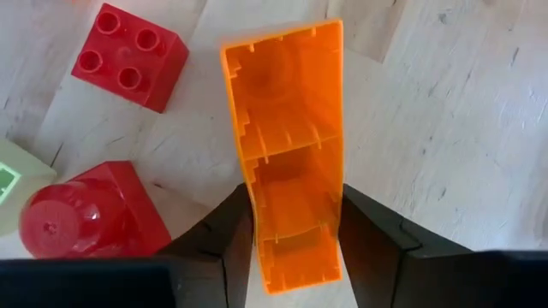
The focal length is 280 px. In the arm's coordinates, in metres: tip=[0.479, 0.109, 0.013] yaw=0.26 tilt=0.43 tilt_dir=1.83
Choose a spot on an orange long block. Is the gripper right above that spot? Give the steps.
Orange long block: pixel (297, 206)
Going straight down, the gripper lands at: (299, 199)
Offset right in the picture ≈ -0.001 m
Offset up in the picture ≈ -0.002 m
Picture right, in the arm's axes = (cos(yaw), sin(yaw)) = (cos(0.26), sin(0.26)) = (0.966, 0.257)
Picture up, in the arm's axes = (-sin(yaw), cos(yaw)) = (-0.257, 0.966)
Move = offset right × picture right + offset up × picture up = -0.001 × (0.966, 0.257) + (-0.002) × (-0.257, 0.966) = (0.000, -0.002) m
Goal = tip + move = (0.479, 0.109) + (0.000, -0.002) = (0.479, 0.107) m
Length of the move = √(0.000² + (-0.002)²) = 0.002 m
Lined up (within 0.02 m)? 0.002 < 0.02, so yes
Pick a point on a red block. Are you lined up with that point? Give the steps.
Red block: pixel (134, 55)
Going straight down, the gripper lands at: (299, 199)
Offset right in the picture ≈ -0.064 m
Offset up in the picture ≈ 0.056 m
Picture right, in the arm's axes = (cos(yaw), sin(yaw)) = (cos(0.26), sin(0.26)) = (0.966, 0.257)
Picture up, in the arm's axes = (-sin(yaw), cos(yaw)) = (-0.257, 0.966)
Move = offset right × picture right + offset up × picture up = -0.064 × (0.966, 0.257) + 0.056 × (-0.257, 0.966) = (-0.076, 0.038) m
Goal = tip + move = (0.479, 0.109) + (-0.076, 0.038) = (0.403, 0.147) m
Length of the move = √((-0.076)² + 0.038²) = 0.085 m
Lined up (within 0.02 m)? 0.085 ≥ 0.02, so no
